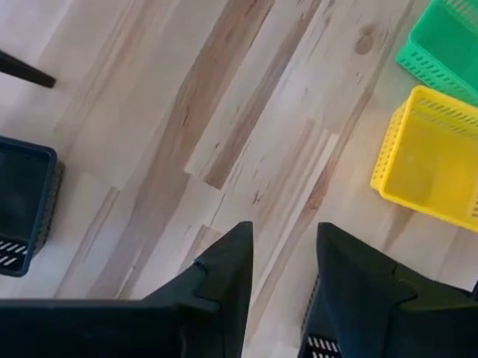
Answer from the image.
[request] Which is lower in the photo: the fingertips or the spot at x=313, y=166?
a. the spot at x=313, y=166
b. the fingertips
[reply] b. the fingertips
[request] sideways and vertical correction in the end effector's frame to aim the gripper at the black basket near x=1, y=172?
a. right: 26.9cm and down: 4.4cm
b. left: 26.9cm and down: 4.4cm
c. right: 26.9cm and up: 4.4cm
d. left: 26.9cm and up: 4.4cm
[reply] b. left: 26.9cm and down: 4.4cm
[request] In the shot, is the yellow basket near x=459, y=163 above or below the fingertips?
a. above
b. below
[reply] a. above
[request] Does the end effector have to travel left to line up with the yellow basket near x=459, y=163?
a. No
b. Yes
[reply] a. No
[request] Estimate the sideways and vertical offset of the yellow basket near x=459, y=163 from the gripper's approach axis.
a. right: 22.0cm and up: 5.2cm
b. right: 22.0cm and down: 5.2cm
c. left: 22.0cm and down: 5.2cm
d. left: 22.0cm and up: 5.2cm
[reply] b. right: 22.0cm and down: 5.2cm
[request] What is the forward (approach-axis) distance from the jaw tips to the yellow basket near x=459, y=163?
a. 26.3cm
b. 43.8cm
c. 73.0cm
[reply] a. 26.3cm
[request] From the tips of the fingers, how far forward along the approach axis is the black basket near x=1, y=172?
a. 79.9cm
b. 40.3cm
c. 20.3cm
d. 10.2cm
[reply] c. 20.3cm
